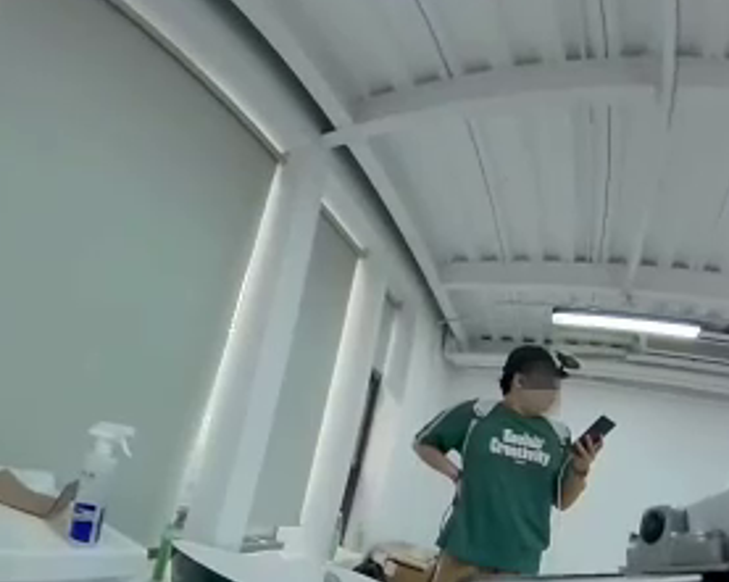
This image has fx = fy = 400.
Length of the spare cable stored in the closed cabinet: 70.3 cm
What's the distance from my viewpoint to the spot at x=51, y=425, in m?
0.93 m
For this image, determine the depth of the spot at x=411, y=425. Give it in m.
3.50 m
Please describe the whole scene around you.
You are looking up across a bright room with white walls, a white ribbed ceiling with beams, and tall covered windows along the left. Someone wearing a cap stands toward the right with one hand at their hip and a phone in the other. A clear spray bottle with a blue label sits at the lower left, and some grey equipment is at the lower right.
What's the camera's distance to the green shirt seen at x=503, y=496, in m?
1.40 m
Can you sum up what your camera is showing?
A person in a green shirt and dark cap stands in a white room holding a phone, with a spray bottle on a white surface at the left.
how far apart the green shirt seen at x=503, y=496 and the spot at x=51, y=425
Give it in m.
1.63 m
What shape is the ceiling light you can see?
It is a long, narrow bar.
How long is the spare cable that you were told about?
70.3 cm
